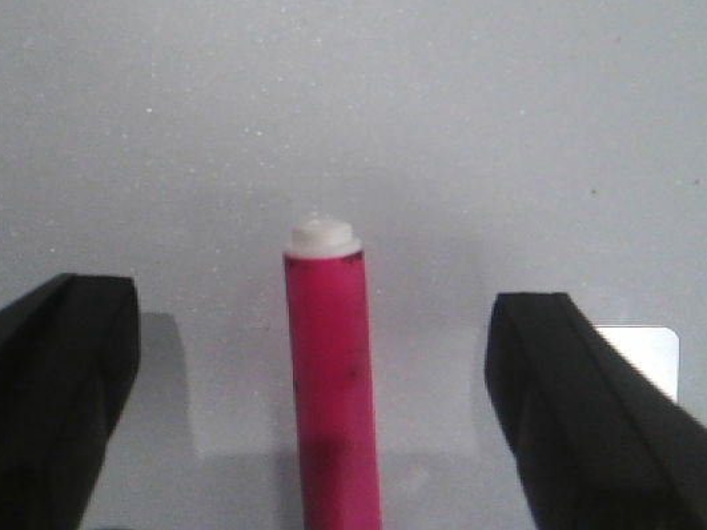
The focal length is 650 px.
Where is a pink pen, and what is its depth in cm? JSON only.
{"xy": [324, 257], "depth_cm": 12.4}
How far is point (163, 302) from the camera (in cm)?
13.4
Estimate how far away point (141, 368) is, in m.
0.135
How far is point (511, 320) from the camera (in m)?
0.099
